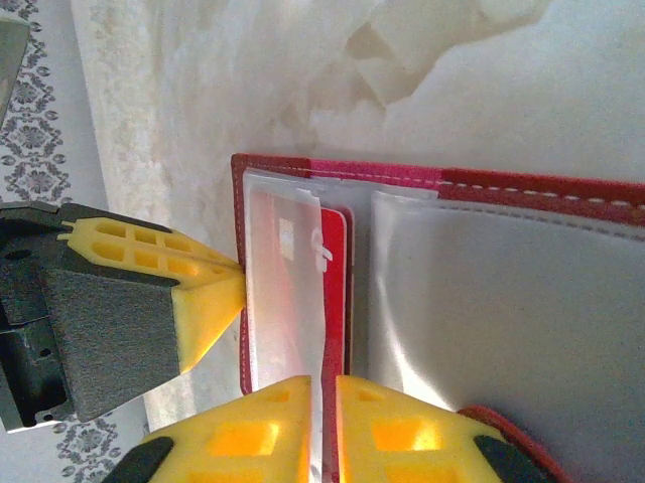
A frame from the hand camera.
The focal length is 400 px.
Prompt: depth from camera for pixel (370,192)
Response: It's roughly 9.2 centimeters from the lens.

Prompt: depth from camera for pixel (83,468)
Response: It's roughly 52.9 centimeters from the lens.

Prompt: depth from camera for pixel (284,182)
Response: It's roughly 11.9 centimeters from the lens.

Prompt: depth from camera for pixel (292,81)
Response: It's roughly 11.6 centimeters from the lens.

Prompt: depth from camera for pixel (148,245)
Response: It's roughly 14.1 centimeters from the lens.

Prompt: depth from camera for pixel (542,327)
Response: It's roughly 6.6 centimeters from the lens.

